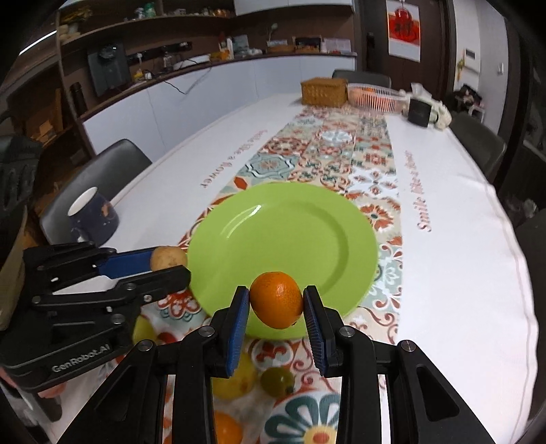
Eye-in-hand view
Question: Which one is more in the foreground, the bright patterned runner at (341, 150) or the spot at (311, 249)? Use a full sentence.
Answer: Out of the bright patterned runner at (341, 150) and the spot at (311, 249), closest to the camera is the spot at (311, 249).

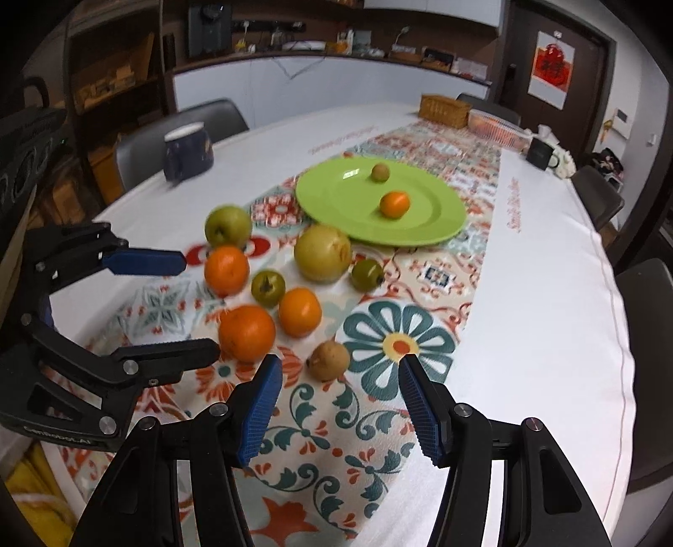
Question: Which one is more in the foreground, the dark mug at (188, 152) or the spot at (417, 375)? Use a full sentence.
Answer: Out of the dark mug at (188, 152) and the spot at (417, 375), closest to the camera is the spot at (417, 375).

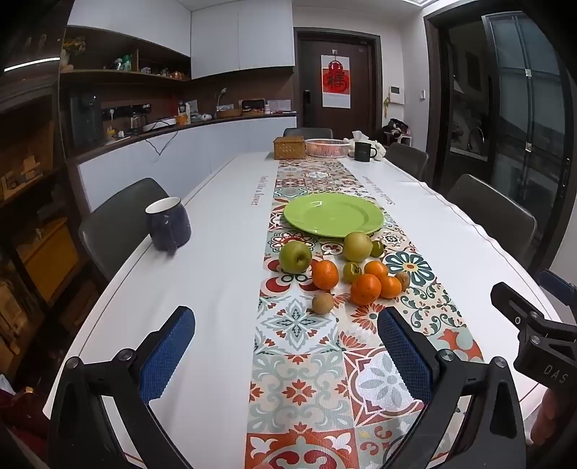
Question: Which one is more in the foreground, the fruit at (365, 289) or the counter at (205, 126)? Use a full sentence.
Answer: Out of the fruit at (365, 289) and the counter at (205, 126), closest to the camera is the fruit.

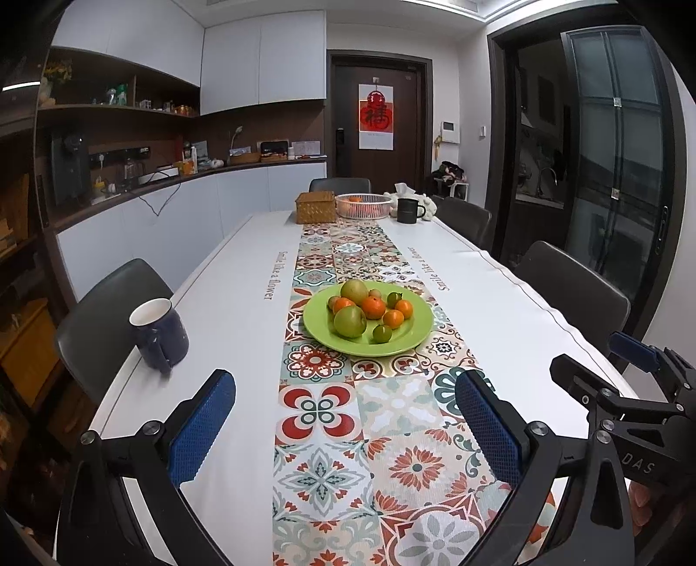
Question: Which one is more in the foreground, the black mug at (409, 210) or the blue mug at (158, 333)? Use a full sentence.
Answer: Out of the black mug at (409, 210) and the blue mug at (158, 333), closest to the camera is the blue mug.

